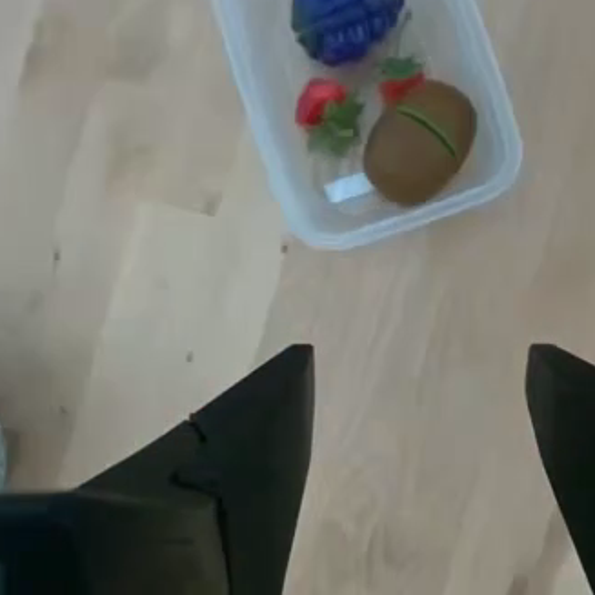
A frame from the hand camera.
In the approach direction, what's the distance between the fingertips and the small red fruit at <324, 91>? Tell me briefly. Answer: The approach-axis offset between the TCP and the small red fruit at <324, 91> is 9.1 in.
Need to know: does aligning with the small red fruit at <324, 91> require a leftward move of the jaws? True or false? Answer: true
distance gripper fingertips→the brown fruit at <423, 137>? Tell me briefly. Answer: The gap from the gripper tips to the brown fruit at <423, 137> is around 7.9 in.
